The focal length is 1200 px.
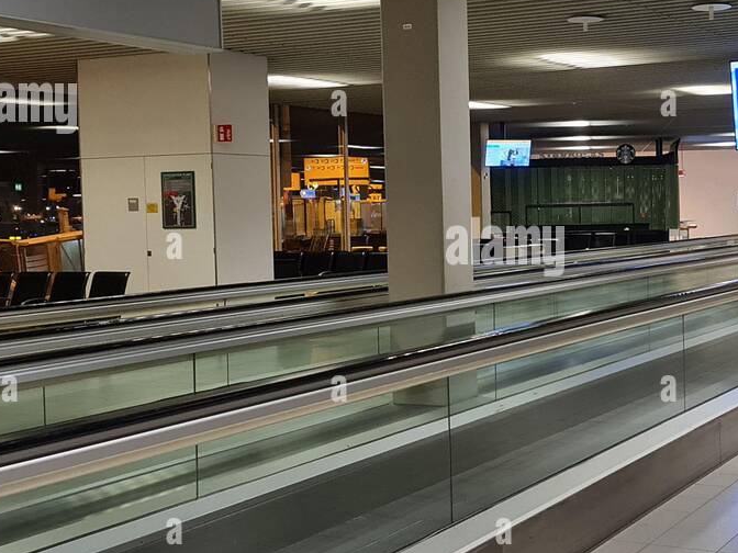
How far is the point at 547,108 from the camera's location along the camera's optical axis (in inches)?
939

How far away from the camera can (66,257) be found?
17.4m

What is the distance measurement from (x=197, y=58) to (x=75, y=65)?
2.48 meters

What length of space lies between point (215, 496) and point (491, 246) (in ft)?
63.7

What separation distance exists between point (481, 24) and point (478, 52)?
229 centimetres

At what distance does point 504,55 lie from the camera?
15682 millimetres

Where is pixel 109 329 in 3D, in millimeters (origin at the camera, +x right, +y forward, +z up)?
(-1468, 7078, -306)

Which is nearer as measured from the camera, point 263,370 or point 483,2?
point 263,370

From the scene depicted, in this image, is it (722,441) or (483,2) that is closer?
(722,441)

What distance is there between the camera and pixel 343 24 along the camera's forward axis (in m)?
13.0

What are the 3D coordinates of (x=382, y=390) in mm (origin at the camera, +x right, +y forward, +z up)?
(47, 4018, -378)

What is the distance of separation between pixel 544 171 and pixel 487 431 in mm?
30698

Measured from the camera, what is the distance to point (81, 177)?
15831 millimetres

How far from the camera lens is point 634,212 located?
3418 cm

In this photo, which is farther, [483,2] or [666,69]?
[666,69]

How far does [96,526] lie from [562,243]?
938 inches

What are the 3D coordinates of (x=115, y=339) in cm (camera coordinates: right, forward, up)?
(-145, 715, -37)

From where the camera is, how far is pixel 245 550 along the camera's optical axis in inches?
138

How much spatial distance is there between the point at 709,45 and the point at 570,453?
10.4 m

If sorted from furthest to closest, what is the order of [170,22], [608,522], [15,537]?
[170,22] → [608,522] → [15,537]

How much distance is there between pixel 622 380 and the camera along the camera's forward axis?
242 inches

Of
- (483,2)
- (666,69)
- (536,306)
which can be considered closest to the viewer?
(536,306)

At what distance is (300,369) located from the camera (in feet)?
22.8
